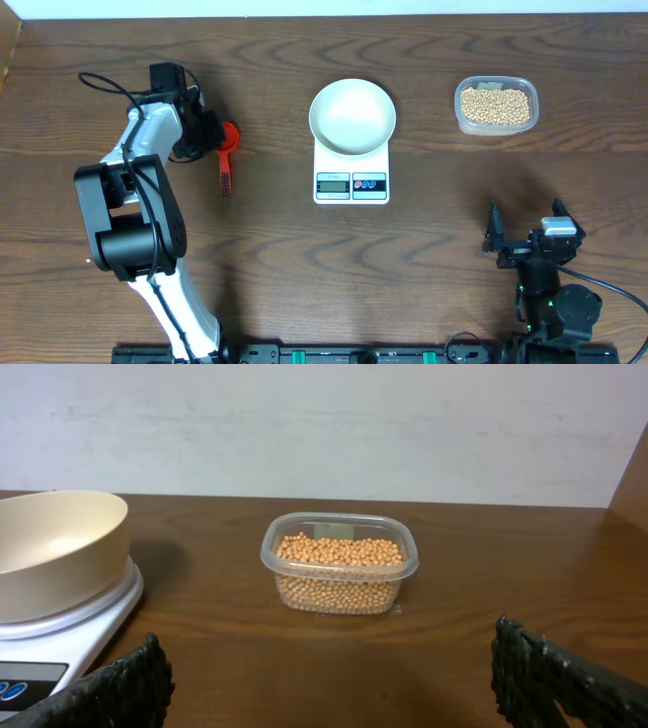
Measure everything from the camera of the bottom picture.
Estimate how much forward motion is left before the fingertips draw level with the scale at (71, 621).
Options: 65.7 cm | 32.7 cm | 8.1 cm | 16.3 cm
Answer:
16.3 cm
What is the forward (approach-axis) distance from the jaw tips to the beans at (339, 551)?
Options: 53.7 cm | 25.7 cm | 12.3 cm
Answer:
25.7 cm
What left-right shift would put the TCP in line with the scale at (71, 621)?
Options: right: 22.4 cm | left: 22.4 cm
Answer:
left: 22.4 cm
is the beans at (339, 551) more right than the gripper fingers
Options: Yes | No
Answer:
Yes
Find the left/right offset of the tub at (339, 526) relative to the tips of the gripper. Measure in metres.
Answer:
right: 0.020 m
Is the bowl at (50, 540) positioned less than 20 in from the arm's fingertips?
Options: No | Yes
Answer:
Yes
